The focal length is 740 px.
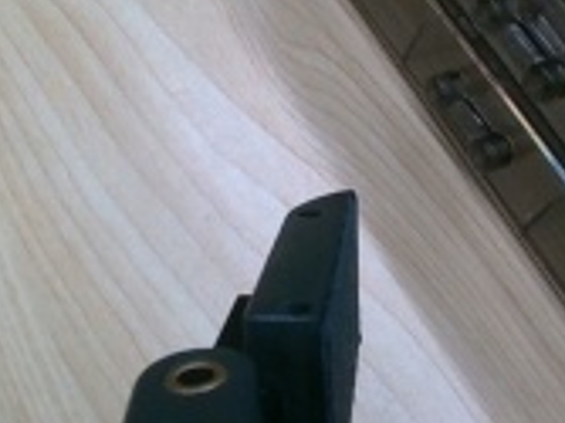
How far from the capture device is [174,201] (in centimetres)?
20.9

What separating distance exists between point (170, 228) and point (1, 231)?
0.131ft

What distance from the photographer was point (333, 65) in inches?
9.69

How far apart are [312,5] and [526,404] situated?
0.495ft

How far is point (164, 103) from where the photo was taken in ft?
0.73

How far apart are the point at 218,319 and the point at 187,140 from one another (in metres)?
0.06

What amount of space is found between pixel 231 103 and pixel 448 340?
96mm

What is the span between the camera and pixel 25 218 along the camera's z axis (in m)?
0.20

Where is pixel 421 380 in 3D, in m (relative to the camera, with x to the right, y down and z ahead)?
(0.038, 0.046, 0.198)

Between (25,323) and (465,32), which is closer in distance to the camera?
(25,323)

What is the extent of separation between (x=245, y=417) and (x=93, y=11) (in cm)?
19.6

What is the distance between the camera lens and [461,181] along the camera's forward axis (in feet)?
0.77

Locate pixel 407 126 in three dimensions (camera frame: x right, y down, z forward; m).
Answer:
(0.042, -0.028, 0.241)

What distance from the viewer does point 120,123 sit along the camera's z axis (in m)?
0.22

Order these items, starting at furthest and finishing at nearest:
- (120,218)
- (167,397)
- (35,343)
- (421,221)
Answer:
1. (421,221)
2. (120,218)
3. (35,343)
4. (167,397)

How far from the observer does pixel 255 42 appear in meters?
0.24

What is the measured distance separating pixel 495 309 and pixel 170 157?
4.11 inches

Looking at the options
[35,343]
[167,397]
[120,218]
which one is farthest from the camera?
[120,218]

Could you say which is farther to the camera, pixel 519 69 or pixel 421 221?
pixel 421 221

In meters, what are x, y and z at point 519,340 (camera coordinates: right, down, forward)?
(0.070, 0.038, 0.211)

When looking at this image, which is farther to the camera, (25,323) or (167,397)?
(25,323)

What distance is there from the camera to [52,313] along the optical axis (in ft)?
0.61

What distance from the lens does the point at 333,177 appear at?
0.22m
